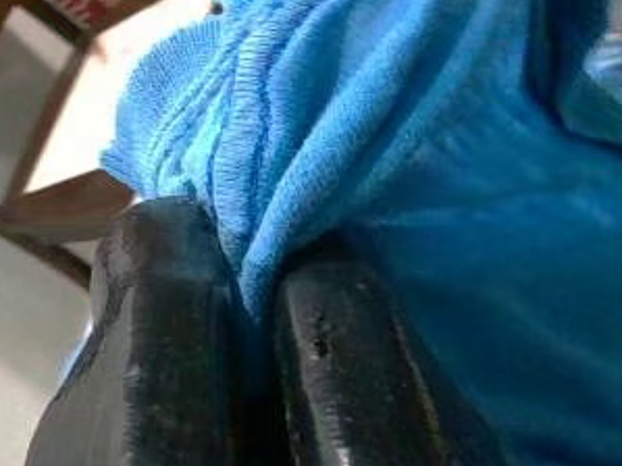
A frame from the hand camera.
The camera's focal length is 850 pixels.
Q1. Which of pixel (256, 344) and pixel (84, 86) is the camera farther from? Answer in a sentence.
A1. Pixel (84, 86) sits farther back.

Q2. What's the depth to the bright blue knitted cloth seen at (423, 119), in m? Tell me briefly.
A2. Maybe 0.089 m.

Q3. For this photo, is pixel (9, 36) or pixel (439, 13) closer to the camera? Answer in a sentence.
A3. I'd say pixel (439, 13).

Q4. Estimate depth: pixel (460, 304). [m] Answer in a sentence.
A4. I'd say 0.107 m.

